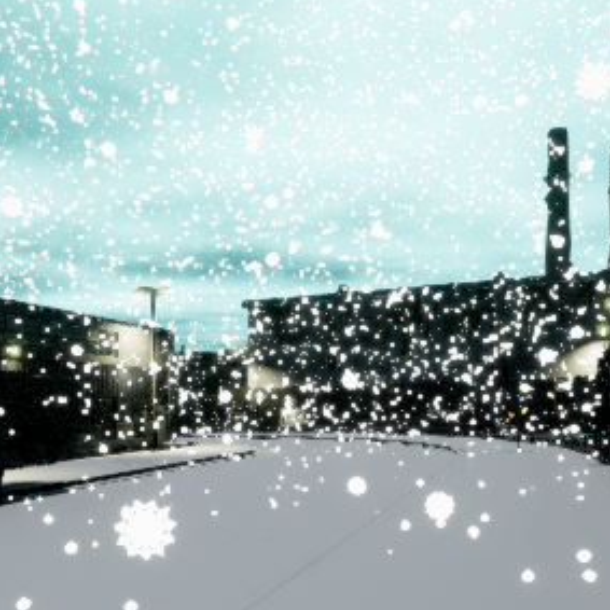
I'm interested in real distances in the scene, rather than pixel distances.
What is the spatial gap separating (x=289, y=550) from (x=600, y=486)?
11704 mm

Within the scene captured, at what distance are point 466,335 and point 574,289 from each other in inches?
449

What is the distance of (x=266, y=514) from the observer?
16.9 m

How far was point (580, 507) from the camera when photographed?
52.8 feet

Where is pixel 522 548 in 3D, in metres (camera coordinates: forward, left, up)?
(11.51, -3.66, -4.18)

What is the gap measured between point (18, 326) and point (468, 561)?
2843 cm

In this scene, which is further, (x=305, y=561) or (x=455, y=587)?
(x=305, y=561)

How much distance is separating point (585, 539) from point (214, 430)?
63.1 metres

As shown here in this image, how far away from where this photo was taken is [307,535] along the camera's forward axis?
45.9ft

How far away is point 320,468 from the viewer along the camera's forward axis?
29.2 metres

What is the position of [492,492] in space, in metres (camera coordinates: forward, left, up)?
(18.89, -5.11, -5.26)

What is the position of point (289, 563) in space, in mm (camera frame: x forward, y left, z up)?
(10167, 234, -4030)

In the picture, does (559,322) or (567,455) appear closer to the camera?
(567,455)

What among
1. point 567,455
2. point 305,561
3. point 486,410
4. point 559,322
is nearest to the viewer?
point 305,561

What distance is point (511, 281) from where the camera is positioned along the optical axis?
7678 cm

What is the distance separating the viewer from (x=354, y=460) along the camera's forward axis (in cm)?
3390

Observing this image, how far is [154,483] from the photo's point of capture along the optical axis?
23.9m

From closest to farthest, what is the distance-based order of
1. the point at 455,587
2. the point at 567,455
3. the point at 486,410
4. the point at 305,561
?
the point at 455,587, the point at 305,561, the point at 567,455, the point at 486,410

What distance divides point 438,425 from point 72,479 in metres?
57.8

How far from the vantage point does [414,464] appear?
30865mm

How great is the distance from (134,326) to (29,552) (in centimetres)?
3164

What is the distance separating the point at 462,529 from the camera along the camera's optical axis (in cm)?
1333
